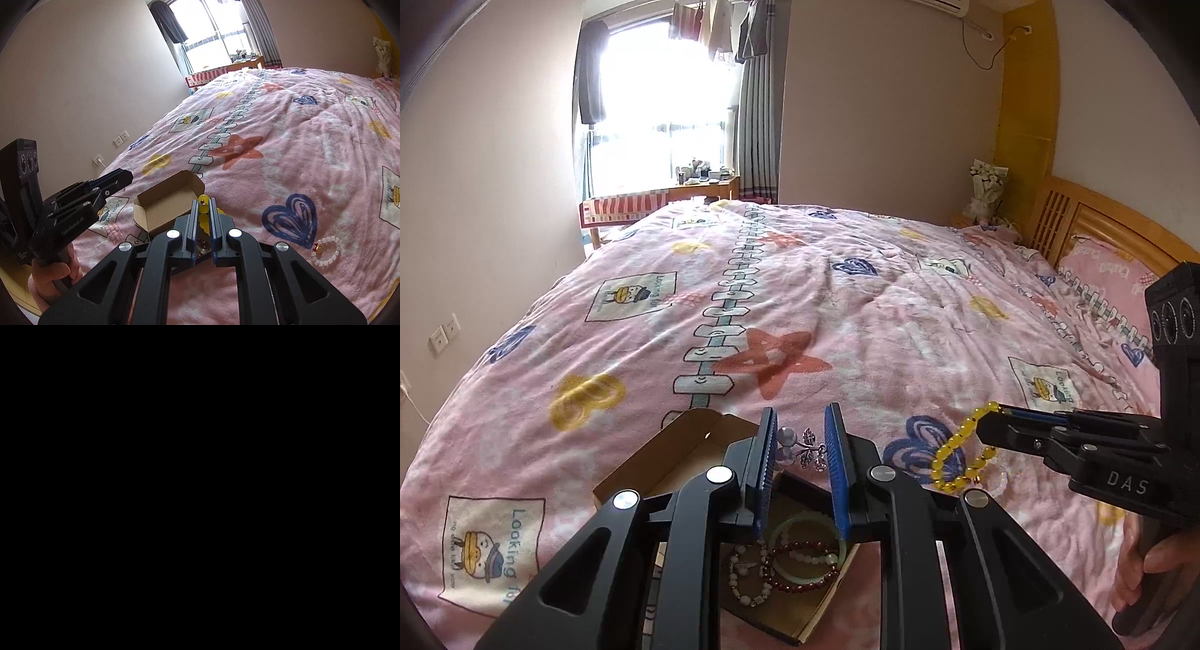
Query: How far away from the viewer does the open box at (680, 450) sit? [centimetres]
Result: Somewhere near 30.3 cm.
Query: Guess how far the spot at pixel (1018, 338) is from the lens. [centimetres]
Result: That's 59.3 cm.
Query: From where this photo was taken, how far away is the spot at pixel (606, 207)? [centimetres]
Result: Somewhere near 168.1 cm.
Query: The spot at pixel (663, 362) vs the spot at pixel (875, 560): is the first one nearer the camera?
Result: no
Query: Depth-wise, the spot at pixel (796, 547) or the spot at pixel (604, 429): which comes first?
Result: That would be the spot at pixel (796, 547).
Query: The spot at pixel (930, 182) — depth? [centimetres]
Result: Depth: 170.2 cm.
